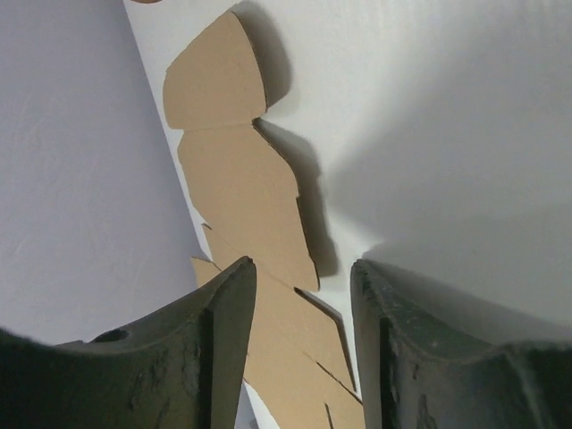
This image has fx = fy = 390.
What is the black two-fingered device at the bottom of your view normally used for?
Gripping and picking up objects
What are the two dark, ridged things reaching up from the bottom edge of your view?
They are the fingers of your gripper.
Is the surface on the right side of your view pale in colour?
Yes, it is pale.
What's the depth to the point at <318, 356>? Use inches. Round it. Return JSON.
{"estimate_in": 9}
